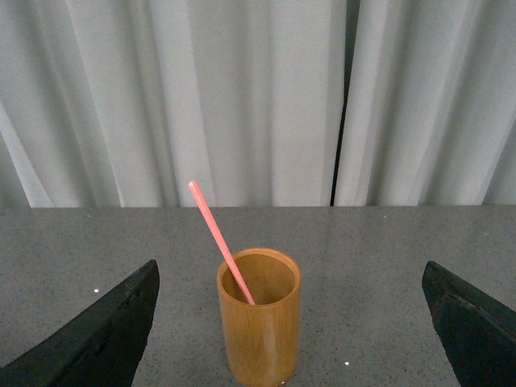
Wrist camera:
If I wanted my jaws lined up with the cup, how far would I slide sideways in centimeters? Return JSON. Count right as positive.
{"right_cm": -0.6}
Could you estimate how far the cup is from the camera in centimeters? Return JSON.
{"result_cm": 29.1}
